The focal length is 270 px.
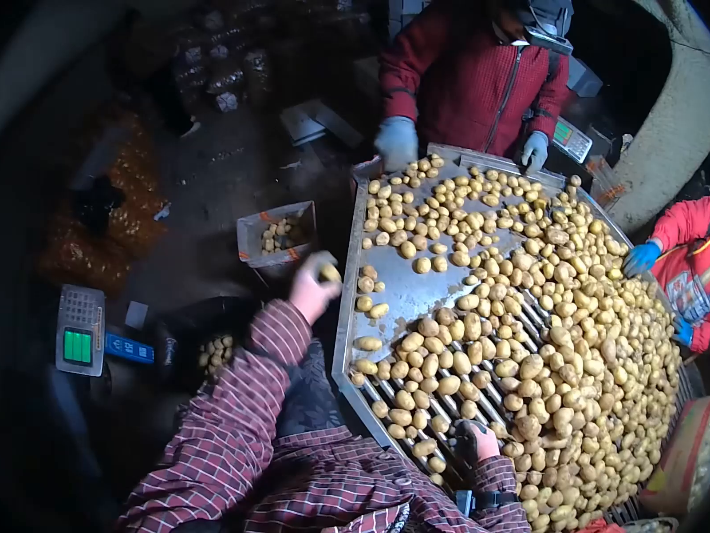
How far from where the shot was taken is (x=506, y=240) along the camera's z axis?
0.67 meters

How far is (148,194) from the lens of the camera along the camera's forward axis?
158.3cm

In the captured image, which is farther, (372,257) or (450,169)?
(450,169)

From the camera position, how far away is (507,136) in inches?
28.19

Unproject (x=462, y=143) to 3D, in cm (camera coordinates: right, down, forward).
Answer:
(34.4, -39.4, 76.8)

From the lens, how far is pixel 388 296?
0.64 m

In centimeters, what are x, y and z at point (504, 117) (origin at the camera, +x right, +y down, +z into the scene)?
(43.6, -43.3, 62.2)

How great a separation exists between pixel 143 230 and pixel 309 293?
1572mm

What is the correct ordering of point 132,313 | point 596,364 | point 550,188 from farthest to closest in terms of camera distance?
point 132,313 → point 550,188 → point 596,364

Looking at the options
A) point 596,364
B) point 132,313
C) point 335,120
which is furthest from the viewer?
point 335,120

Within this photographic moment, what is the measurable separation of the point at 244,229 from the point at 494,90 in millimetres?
959

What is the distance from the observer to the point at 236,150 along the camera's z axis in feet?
6.17

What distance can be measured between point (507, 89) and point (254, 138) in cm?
191.7

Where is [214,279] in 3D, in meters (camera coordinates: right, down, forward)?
(-0.851, 0.084, 1.503)

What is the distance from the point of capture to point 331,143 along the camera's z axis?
1.90m

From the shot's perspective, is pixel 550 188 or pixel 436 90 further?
pixel 550 188

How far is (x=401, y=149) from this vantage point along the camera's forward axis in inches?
24.89

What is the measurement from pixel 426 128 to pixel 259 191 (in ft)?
4.22

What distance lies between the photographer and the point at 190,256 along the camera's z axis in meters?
1.48

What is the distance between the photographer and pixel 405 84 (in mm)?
626

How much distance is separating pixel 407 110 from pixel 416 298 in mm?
494

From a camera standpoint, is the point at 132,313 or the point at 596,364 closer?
the point at 596,364

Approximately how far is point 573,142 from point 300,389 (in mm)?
1528
